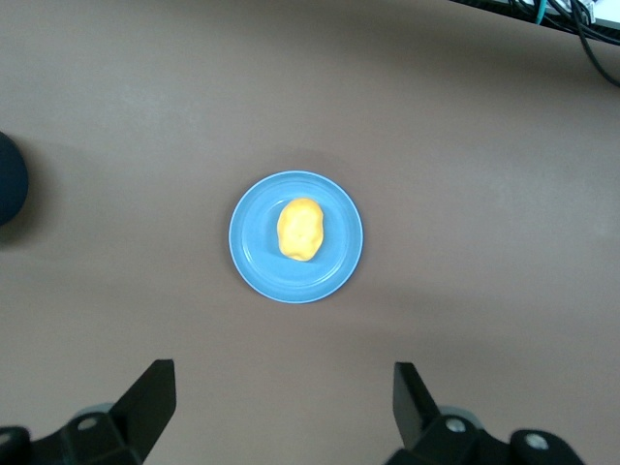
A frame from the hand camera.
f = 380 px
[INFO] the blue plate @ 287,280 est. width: 20 cm
